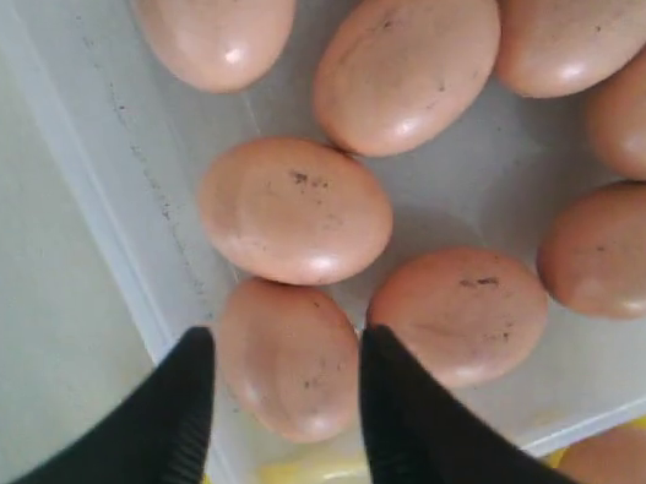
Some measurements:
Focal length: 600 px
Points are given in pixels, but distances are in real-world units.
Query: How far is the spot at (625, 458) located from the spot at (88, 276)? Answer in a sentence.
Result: My estimate is 181 mm.
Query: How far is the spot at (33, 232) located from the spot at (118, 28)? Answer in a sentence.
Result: My estimate is 71 mm.
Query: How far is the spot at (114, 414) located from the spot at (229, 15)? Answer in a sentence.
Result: My estimate is 95 mm.
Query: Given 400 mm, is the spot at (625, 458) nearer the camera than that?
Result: Yes.
